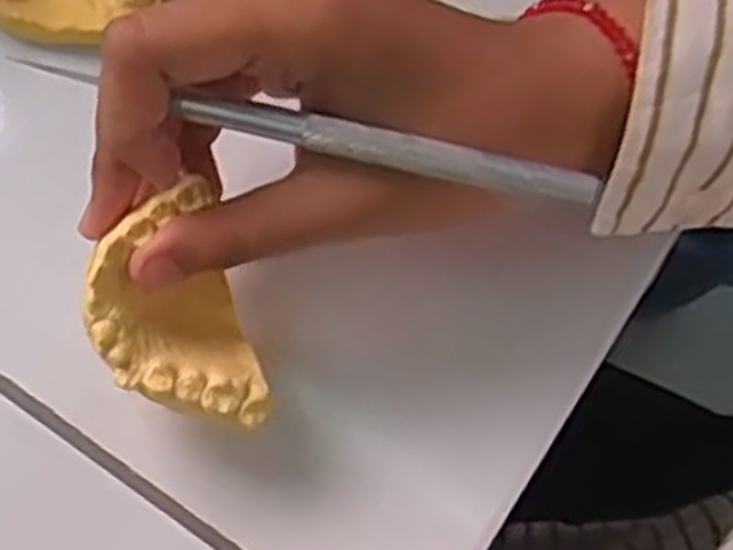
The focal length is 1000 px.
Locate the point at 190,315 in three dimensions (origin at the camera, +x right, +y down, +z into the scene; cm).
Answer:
(-5.0, 1.1, 27.4)

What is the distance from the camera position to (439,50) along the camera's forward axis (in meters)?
0.242

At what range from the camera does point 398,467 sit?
29.6 cm

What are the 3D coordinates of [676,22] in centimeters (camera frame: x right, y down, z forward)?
(7.1, -6.0, 26.1)

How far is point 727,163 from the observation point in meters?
0.271

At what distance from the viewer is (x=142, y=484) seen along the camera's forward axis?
285 mm

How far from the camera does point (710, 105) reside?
26.3 cm

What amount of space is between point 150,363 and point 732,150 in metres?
0.154

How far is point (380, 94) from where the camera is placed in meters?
0.237

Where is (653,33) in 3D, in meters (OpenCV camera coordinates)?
(0.066, -0.058, 0.261)

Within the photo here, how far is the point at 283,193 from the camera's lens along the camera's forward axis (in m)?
0.248

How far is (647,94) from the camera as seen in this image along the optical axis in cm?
25.8

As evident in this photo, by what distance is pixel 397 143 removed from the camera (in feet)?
0.780

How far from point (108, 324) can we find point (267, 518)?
7.7cm
